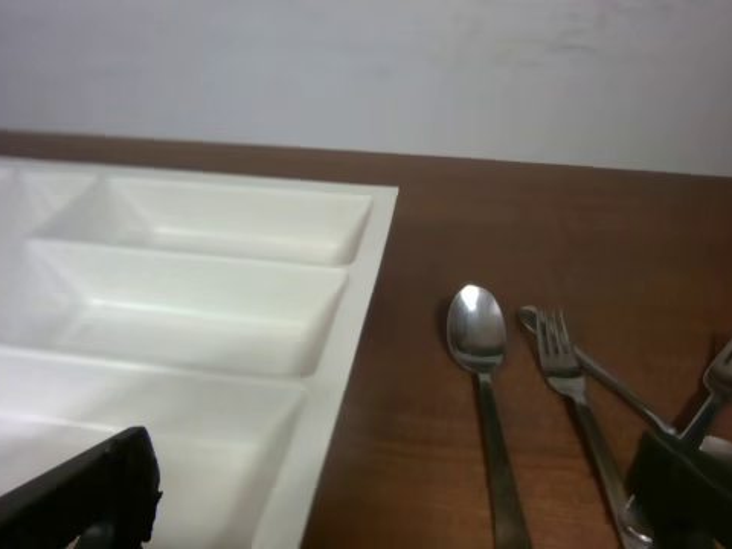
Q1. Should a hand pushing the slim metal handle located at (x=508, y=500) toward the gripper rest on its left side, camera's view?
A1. no

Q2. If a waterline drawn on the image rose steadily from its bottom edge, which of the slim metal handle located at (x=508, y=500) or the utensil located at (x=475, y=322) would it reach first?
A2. the slim metal handle

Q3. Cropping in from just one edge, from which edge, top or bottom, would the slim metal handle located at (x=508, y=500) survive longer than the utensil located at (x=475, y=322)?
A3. top

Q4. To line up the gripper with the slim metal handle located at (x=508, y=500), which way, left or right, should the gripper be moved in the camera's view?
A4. right

